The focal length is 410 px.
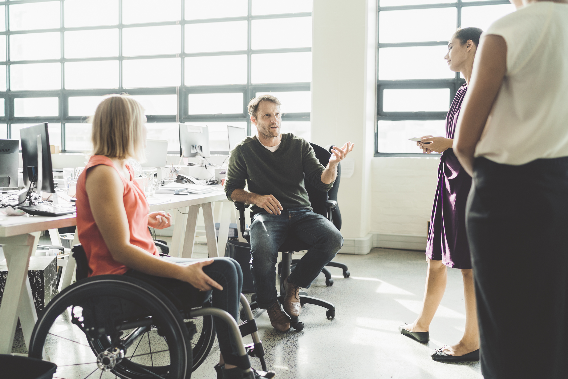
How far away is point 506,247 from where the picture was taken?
87 cm

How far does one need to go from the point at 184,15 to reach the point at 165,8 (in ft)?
0.99

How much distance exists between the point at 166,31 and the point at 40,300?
12.6ft

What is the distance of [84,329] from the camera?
4.00 ft

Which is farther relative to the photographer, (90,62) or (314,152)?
(90,62)

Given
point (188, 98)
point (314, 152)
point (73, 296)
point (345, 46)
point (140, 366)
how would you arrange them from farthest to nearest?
point (188, 98) → point (345, 46) → point (314, 152) → point (140, 366) → point (73, 296)

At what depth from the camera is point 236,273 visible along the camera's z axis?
1.37 metres

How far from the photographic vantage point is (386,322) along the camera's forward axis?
2314 millimetres

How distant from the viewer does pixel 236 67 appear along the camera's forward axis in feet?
16.0

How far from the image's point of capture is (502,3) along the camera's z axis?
159 inches

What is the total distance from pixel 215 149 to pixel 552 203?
14.2ft

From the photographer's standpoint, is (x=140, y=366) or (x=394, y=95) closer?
(x=140, y=366)

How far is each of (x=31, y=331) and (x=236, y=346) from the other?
3.72ft

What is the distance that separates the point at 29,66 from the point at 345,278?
17.0 ft

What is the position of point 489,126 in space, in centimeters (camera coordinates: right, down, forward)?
(47, -14, 93)

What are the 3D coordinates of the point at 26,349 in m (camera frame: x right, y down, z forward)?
(-1.23, 0.77, 1.93)

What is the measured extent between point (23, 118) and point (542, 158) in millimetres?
6300

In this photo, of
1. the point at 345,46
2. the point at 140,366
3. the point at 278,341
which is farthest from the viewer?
the point at 345,46

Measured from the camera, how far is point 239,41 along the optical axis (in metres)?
4.85

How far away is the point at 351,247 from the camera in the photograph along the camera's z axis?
4.01m

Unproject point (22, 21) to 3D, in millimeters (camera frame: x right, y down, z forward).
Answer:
(-3592, -2303, 5559)

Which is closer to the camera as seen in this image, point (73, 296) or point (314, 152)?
point (73, 296)

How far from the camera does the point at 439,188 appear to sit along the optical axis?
6.24ft
